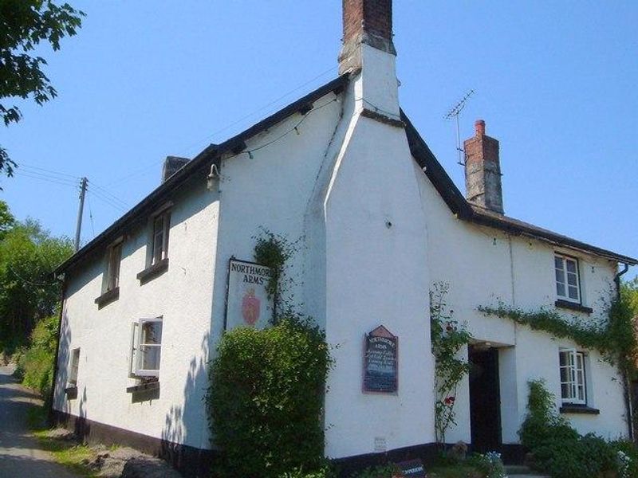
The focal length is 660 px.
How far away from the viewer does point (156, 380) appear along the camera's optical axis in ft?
40.5

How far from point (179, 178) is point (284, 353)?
12.7 feet

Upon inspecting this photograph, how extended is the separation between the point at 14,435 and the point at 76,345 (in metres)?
2.70

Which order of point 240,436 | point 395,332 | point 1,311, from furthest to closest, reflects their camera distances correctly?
point 1,311
point 395,332
point 240,436

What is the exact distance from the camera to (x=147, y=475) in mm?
10367

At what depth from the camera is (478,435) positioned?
49.9 ft

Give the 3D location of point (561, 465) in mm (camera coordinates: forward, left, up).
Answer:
(13008, -4774, -4460)

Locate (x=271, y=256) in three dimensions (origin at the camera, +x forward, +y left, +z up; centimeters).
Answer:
(1130, 81, -31)

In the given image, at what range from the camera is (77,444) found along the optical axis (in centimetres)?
1583

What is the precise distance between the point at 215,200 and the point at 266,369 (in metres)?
3.03

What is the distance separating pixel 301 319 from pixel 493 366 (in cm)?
608

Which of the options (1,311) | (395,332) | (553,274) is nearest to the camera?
(395,332)

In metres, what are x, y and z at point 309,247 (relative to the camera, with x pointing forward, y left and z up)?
(11.81, 0.16, -0.15)

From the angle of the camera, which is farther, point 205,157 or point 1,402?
point 1,402

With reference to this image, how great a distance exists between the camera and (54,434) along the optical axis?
17156mm

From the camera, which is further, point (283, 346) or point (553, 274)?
point (553, 274)

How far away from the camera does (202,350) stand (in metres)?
10.7

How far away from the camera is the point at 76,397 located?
56.4 ft

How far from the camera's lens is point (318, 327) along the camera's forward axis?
1086 centimetres

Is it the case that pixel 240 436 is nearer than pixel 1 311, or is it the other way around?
pixel 240 436

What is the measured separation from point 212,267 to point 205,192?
150 centimetres

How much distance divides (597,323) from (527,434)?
14.7 ft

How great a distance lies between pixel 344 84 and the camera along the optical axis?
516 inches
